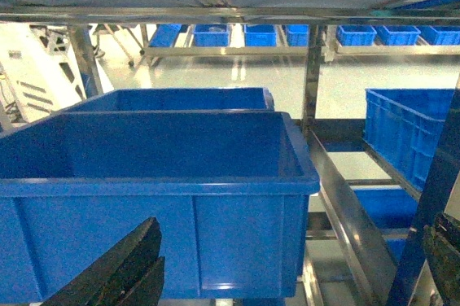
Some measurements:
Q: What's the lateral misalignment of the blue box at (66, 196) relative to the jaws?
Options: right 0.223 metres | left 0.223 metres
A: left 0.223 metres
Q: What's the camera depth reading for the blue box at (66, 196)?
Options: 0.350 metres | 0.766 metres | 3.666 metres | 1.676 metres
A: 0.350 metres
